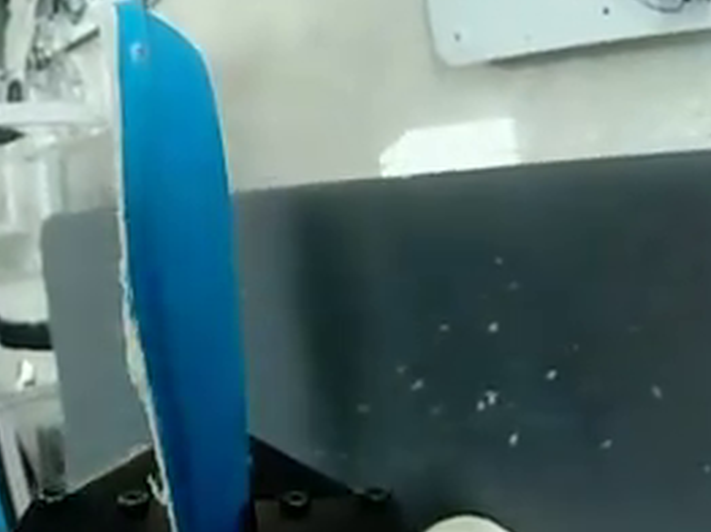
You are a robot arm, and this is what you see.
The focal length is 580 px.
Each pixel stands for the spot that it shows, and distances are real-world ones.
**How long would a straight line from the spot at (101, 188) to the spot at (682, 80) be?**
181.6 centimetres

**Tell me: the spot at (101, 188) or the spot at (294, 33), which is nearer the camera?**
the spot at (294, 33)

**Let me check the distance from the spot at (381, 226) to the spot at (389, 61).**
90.8 centimetres

**Depth comparison between the spot at (381, 226) and the spot at (1, 33): which is farther?**
the spot at (1, 33)

**Order the spot at (682, 80) and the spot at (565, 185) by distance to the camera: which is closest?**
the spot at (565, 185)

**Estimate how far the spot at (294, 33) lies from the spot at (565, 185) in the physical scene.**
116.2 centimetres

**The spot at (389, 61) — depth?**
112.9 centimetres

